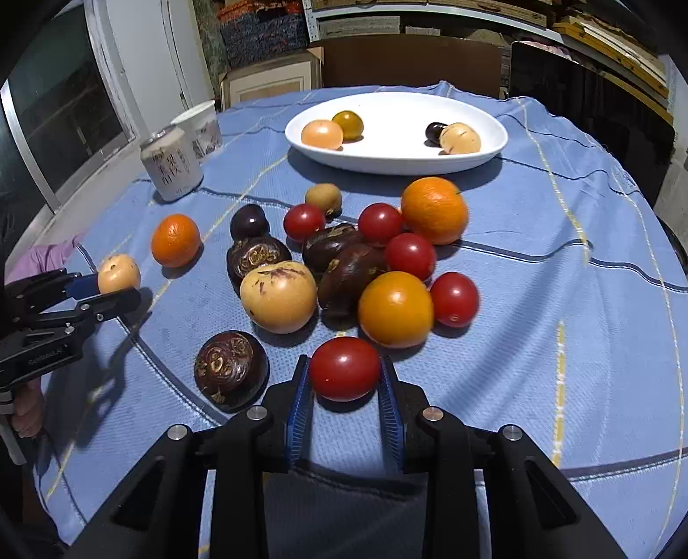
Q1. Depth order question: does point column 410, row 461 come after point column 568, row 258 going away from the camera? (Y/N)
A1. N.

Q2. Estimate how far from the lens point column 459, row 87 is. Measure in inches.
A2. 35.4

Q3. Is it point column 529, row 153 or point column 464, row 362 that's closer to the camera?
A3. point column 464, row 362

